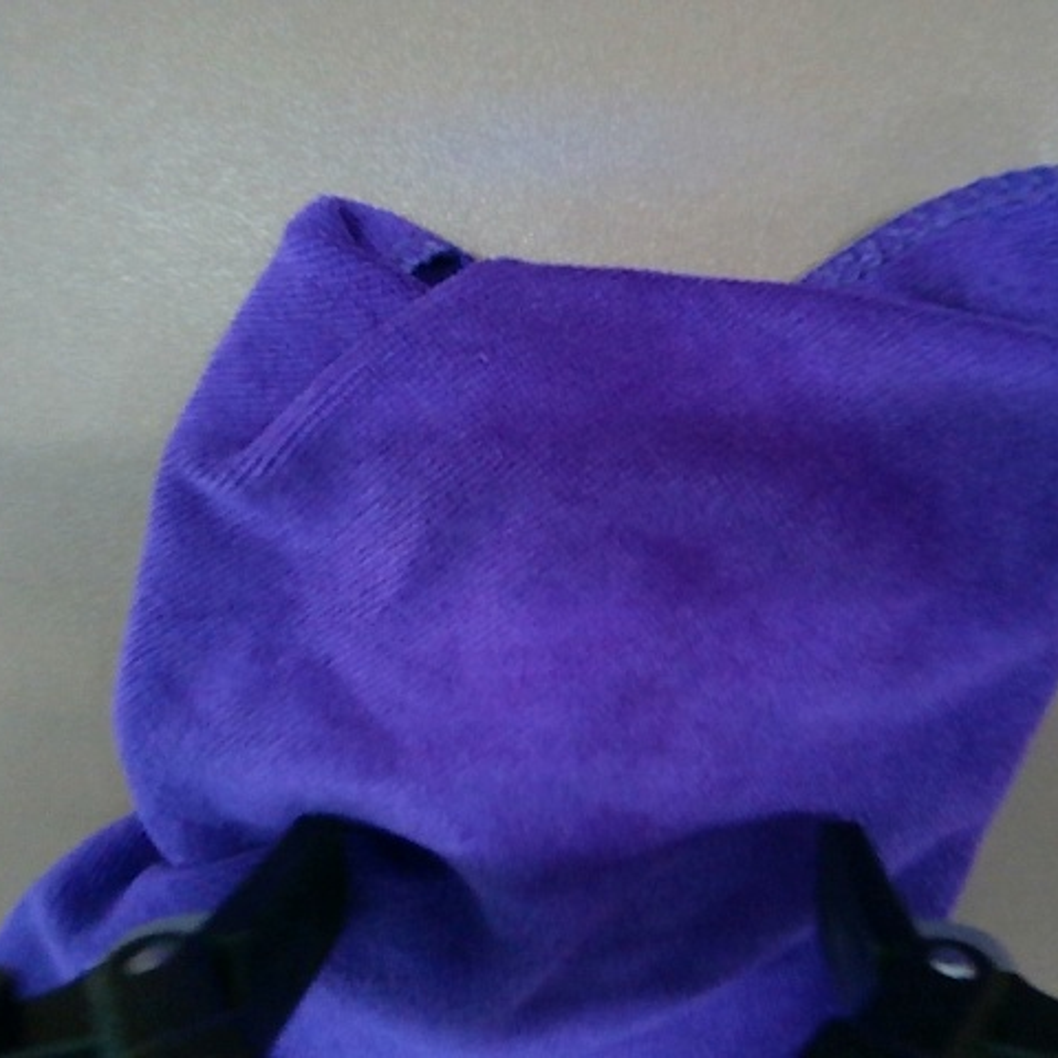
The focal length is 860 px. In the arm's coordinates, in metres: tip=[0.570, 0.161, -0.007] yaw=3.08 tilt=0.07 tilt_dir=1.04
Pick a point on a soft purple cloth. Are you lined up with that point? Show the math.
Soft purple cloth: pixel (662, 596)
Going straight down, the gripper lands at: (588, 842)
Error right in the picture ≈ 0.015 m
Error up in the picture ≈ 0.055 m
Picture right, in the arm's axes = (cos(yaw), sin(yaw)) = (cos(3.08), sin(3.08)) = (-0.998, 0.062)
Picture up, in the arm's axes = (-sin(yaw), cos(yaw)) = (-0.062, -0.998)
Move = error right * picture right + error up * picture up = 0.015 * (-0.998, 0.062) + 0.055 * (-0.062, -0.998) = (-0.018, -0.054) m
Goal = tip + move = (0.570, 0.161) + (-0.018, -0.054) = (0.552, 0.107) m
Distance to move = sqrt((-0.018)^2 + (-0.054)^2) = 0.057 m
Lined up (within 0.02 m)? 0.057 >= 0.02, so no
